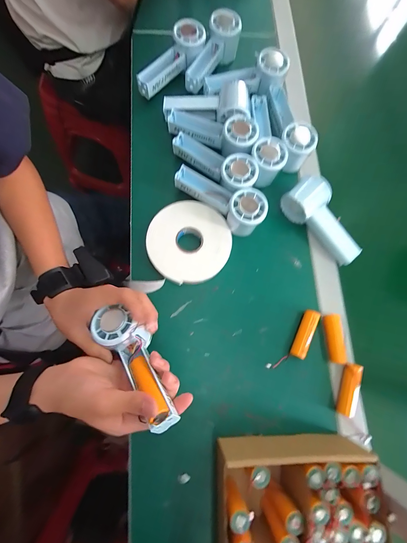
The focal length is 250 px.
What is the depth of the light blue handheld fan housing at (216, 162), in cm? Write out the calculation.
Edge pixels: (172, 147), (258, 175)
True span ≈ 14.6 cm
Span in the image = √((258 - 172)² + (175 - 147)²) = 90 px
Depth = focal length · true span / span in the image = 250 · 14.6 / 90 = 40.6 cm
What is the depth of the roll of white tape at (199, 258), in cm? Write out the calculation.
Edge pixels: (145, 242), (232, 242)
True span ≈ 13.8 cm
Span in the image = 232 - 145 = 87 px
Depth = focal length · true span / span in the image = 250 · 13.8 / 87 = 39.7 cm
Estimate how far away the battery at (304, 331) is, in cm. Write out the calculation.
Edge pixels: (313, 310), (296, 357)
True span ≈ 7.5 cm
Span in the image = √((313 - 296)² + (357 - 310)²) = 50 px
Depth = focal length · true span / span in the image = 250 · 7.5 / 50 = 37.5 cm
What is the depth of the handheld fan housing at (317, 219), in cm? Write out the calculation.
Edge pixels: (293, 187), (360, 254)
True span ≈ 15.6 cm
Span in the image = √((360 - 293)² + (254 - 187)²) = 95 px
Depth = focal length · true span / span in the image = 250 · 15.6 / 95 = 41.1 cm
